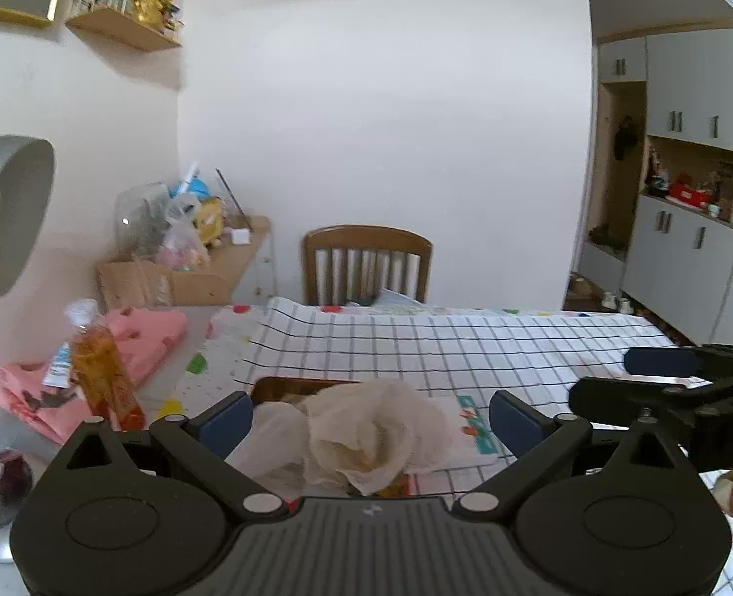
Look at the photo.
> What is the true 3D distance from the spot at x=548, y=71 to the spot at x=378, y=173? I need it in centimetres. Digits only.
80.5
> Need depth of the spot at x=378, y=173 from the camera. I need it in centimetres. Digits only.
125.1
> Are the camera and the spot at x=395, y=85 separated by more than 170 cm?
nope
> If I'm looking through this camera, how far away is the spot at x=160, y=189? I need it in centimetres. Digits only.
80.7
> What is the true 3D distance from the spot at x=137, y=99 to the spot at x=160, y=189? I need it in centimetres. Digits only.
31.4
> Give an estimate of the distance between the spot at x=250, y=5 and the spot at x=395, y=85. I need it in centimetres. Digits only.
61.2
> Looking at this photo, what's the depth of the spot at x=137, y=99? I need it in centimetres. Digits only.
78.7
